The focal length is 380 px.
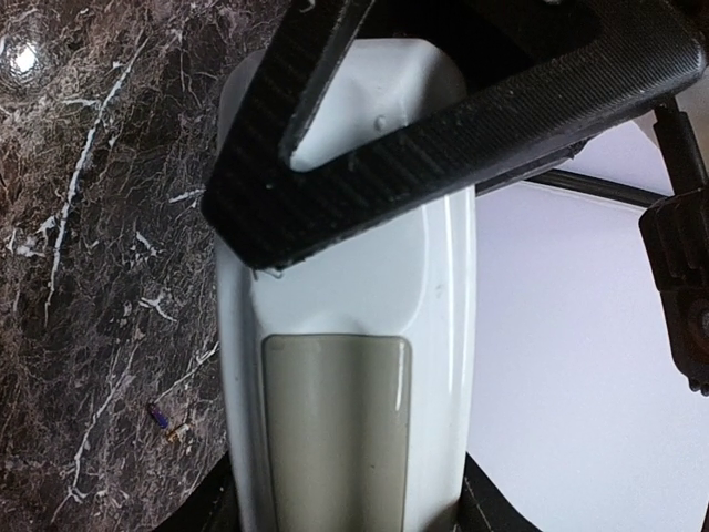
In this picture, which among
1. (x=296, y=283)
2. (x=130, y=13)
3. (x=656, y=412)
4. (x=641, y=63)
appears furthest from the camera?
(x=656, y=412)

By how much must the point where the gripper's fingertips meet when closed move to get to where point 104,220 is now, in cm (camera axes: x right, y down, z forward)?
(-22.2, -9.5, 20.8)

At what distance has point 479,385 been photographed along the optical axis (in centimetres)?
62.9

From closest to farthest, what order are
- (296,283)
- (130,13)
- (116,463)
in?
1. (296,283)
2. (130,13)
3. (116,463)

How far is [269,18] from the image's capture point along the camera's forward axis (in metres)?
0.45

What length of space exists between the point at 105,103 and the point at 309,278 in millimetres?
330

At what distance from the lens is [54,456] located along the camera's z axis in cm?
26.3

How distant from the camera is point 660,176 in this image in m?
0.60

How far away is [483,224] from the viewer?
74.8cm

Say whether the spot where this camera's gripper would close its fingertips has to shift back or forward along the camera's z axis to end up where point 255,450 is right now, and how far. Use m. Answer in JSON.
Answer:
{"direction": "back", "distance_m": 0.034}

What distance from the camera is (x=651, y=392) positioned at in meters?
0.54

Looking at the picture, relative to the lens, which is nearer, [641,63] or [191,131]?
[641,63]

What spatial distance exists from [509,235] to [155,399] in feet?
2.26

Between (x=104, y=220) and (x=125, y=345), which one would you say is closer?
(x=104, y=220)

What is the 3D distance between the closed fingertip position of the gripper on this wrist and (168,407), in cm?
42.1

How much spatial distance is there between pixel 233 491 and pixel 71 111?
1.048 ft

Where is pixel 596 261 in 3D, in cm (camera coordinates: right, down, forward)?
(51.9, -1.2, 66.3)

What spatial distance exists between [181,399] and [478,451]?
49.2 centimetres

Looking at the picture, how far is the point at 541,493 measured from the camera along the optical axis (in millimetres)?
524

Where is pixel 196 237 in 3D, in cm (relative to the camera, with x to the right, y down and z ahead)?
(-17.8, -3.5, 43.3)

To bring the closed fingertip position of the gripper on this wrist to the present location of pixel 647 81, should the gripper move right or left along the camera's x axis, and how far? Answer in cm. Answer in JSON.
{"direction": "right", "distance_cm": 3.9}

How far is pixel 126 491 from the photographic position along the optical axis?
36.0 cm

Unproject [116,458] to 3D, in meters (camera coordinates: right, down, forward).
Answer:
(-0.262, 0.220, 0.345)

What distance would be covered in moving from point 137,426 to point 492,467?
56.1 cm

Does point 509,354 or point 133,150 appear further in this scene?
point 509,354

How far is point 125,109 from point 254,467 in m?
0.35

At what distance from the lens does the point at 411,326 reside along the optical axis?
0.186ft
